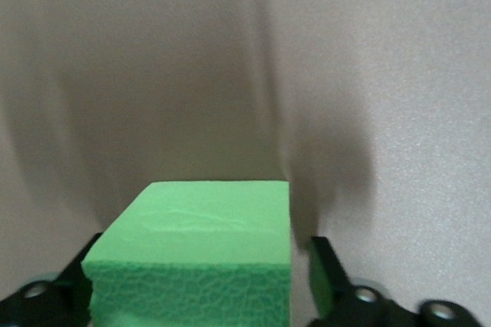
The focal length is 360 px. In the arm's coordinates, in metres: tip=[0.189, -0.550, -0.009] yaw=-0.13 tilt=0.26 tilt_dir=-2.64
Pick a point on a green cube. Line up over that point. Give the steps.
Green cube: pixel (205, 237)
Going straight down, the gripper lands at: (213, 255)
Error right in the image ~ 0.010 m (measured in the arm's xy plane; from this camera angle, the point appears left of the landing spot)
Error up in the image ~ 0.038 m
Image right, in the arm's axes = (cos(yaw), sin(yaw)) = (cos(-0.13), sin(-0.13)) = (0.992, -0.130)
Image up, in the arm's axes = (-sin(yaw), cos(yaw)) = (0.130, 0.992)
Move = error right * image right + error up * image up = 0.010 * (0.992, -0.130) + 0.038 * (0.130, 0.992) = (0.015, 0.036) m
Goal = tip + move = (0.189, -0.550) + (0.015, 0.036) = (0.204, -0.514) m
Distance to move = sqrt(0.015**2 + 0.036**2) = 0.039 m
Lined up to begin with (within 0.02 m)? 0.039 >= 0.02, so no
